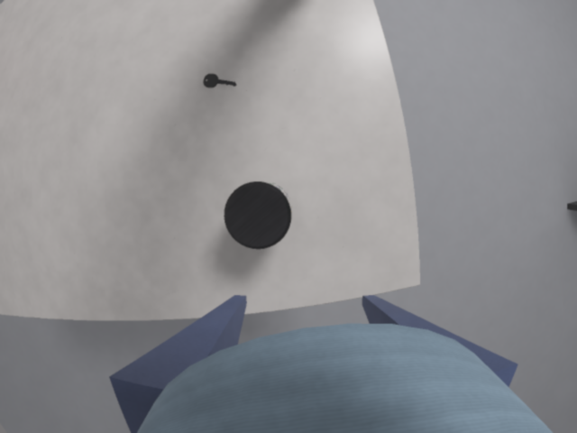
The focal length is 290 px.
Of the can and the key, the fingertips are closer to the can.
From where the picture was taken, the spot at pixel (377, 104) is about fifteen inches away.
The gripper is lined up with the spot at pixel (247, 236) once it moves two inches left and zero inches up.
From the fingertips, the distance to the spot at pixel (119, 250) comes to sixteen inches.
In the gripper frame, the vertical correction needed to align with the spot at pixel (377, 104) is seven inches up.
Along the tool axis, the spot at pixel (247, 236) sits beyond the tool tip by six inches.
